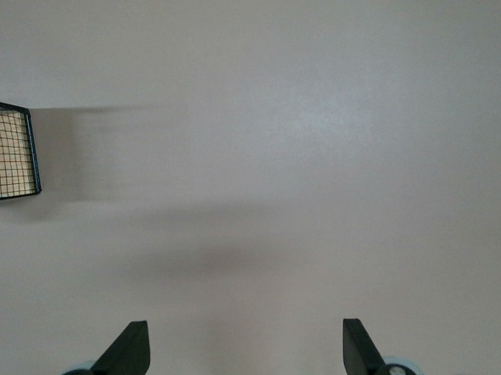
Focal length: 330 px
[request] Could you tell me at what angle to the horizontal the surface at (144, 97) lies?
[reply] 0 degrees
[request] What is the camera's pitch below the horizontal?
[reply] 83 degrees
